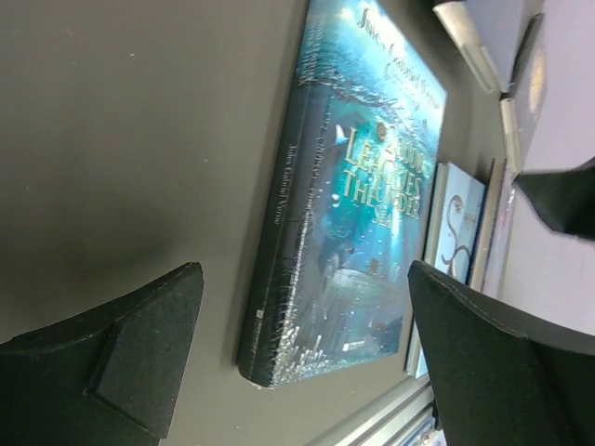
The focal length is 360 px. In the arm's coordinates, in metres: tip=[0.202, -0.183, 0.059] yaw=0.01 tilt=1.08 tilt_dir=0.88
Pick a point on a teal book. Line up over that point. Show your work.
Teal book: at (329, 310)
Spot straight below the gripper: (230, 254)
Gap right in the image ≈ 0.049 m
Gap up in the image ≈ -0.037 m
Image right, in the arm's axes = (cos(yaw), sin(yaw)) = (cos(0.01), sin(0.01)) = (1.000, 0.010)
Image up, in the arm's axes = (-sin(yaw), cos(yaw)) = (-0.010, 1.000)
Move = gap right × image right + gap up × image up = 0.049 × (1.000, 0.010) + (-0.037) × (-0.010, 1.000) = (0.049, -0.037) m
New position = tip + move = (0.202, -0.183) + (0.049, -0.037) = (0.251, -0.220) m
Length of the move = √(0.049² + (-0.037)²) = 0.061 m
Lined up before the move (within 0.02 m)? 0.061 ≥ 0.02, so no
